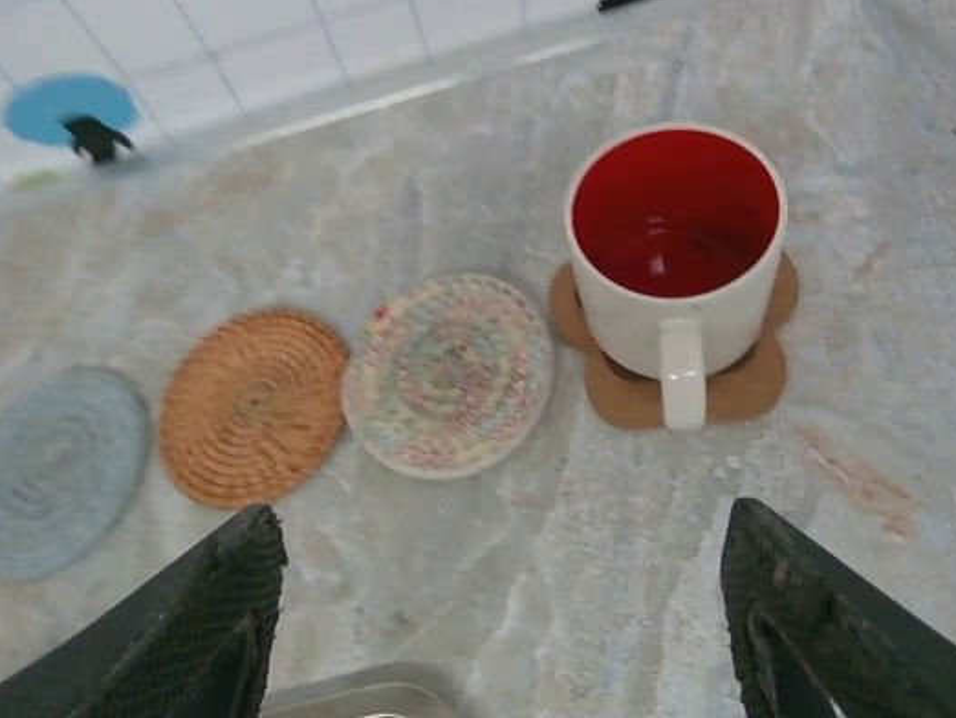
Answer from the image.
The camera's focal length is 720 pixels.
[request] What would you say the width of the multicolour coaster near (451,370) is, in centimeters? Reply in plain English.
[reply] A gripper closing on the multicolour coaster near (451,370) needs an opening of about 10 centimeters.
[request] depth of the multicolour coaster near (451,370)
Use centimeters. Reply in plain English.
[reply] Measured from the camera, the multicolour coaster near (451,370) is 35 centimeters away.
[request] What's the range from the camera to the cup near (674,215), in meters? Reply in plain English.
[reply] The cup near (674,215) has a depth from the camera of 0.34 meters.
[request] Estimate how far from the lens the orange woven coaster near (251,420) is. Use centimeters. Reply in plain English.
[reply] The orange woven coaster near (251,420) sits 36 centimeters from the camera.
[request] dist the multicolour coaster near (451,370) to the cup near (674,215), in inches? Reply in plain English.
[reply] The estimated distance from the cup near (674,215) to the multicolour coaster near (451,370) is 5 inches.
